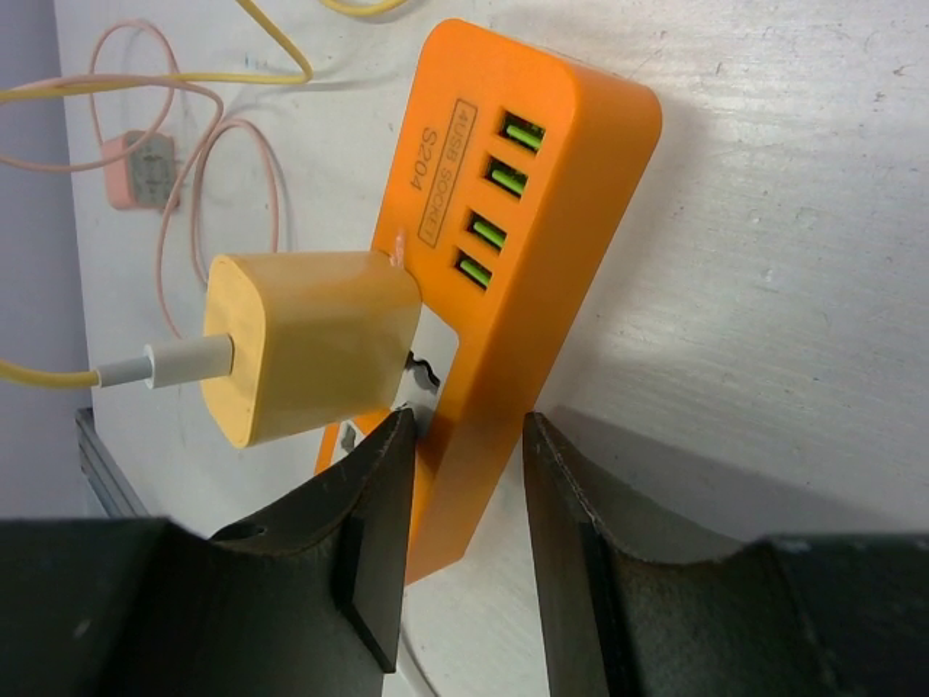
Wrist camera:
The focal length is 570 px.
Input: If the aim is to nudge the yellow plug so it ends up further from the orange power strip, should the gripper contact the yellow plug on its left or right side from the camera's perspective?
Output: Right
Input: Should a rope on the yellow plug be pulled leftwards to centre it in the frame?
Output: No
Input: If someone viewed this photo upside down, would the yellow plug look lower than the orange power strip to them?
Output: No
